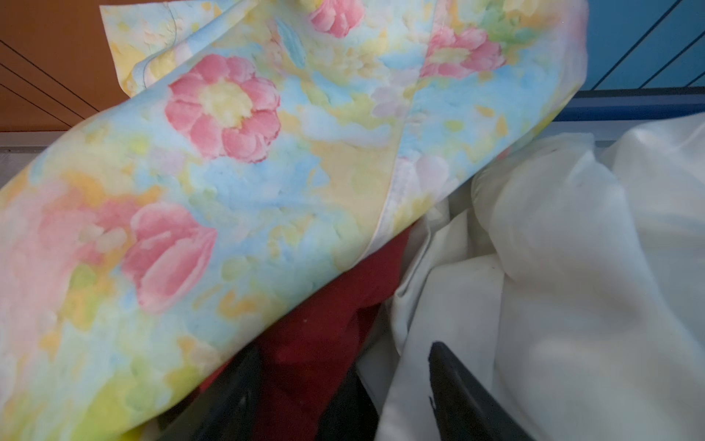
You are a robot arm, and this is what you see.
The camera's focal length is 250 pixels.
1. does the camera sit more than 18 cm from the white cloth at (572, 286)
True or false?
false
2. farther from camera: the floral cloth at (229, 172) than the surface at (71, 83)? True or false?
false
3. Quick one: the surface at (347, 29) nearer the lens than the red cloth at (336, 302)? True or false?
false
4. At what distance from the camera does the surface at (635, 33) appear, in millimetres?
approximately 177 mm
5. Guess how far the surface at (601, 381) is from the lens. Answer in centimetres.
approximately 7.3 cm
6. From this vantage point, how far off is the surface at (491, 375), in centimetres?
approximately 9.8 cm
